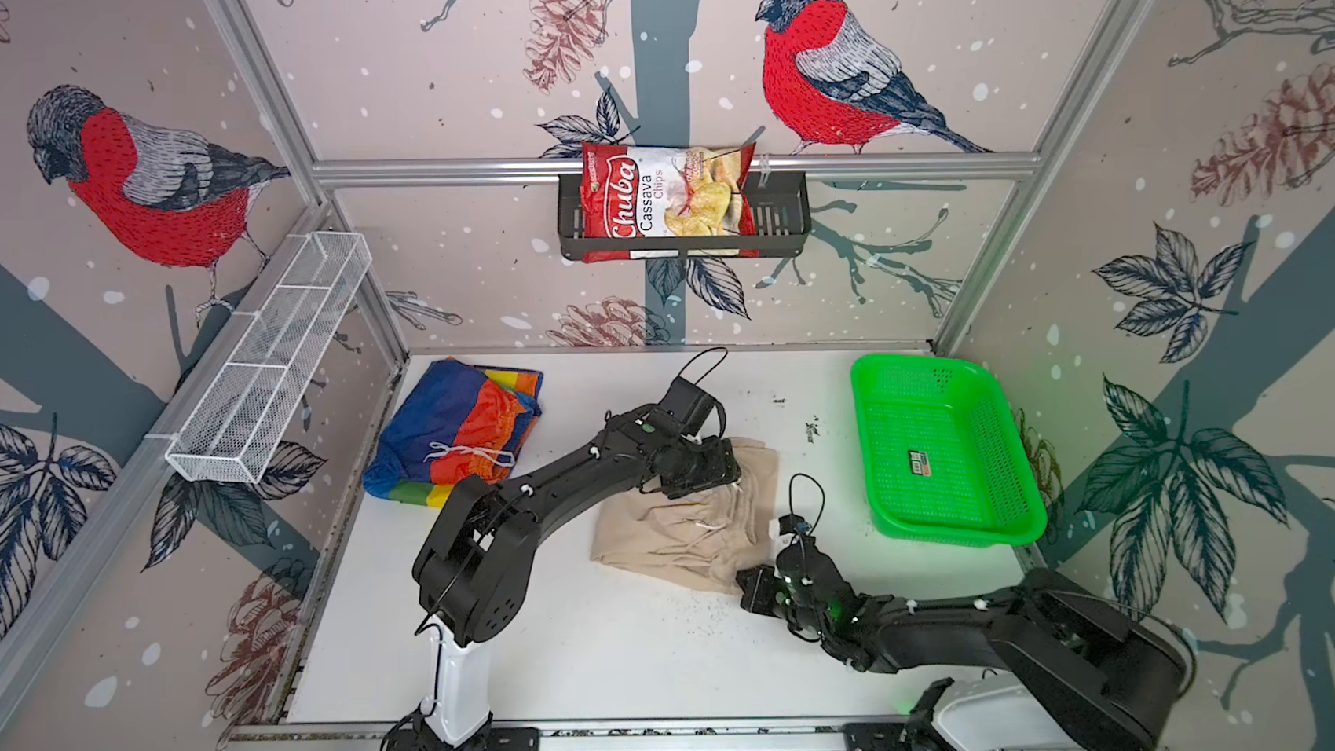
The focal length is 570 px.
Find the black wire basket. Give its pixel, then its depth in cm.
(784, 228), 97.2 cm
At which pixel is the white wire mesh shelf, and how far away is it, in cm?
(312, 279), 92.2 cm
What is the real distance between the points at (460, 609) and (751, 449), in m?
0.669
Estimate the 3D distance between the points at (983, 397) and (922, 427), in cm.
11.8
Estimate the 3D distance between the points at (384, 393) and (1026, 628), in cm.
118.5
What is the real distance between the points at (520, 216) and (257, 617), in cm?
76.0
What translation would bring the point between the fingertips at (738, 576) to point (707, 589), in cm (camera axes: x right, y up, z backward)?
-5.1, -1.5, 2.0
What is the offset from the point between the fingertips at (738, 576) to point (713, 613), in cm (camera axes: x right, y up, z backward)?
-4.4, -4.7, 3.3
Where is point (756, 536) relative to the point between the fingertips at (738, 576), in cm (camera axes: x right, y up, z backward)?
2.6, 6.7, 1.5
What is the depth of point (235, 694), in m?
0.778
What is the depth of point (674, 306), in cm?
121.5
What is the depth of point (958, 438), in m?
1.090
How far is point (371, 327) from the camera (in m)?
1.197
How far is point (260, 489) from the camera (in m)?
0.848
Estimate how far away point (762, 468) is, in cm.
103.4
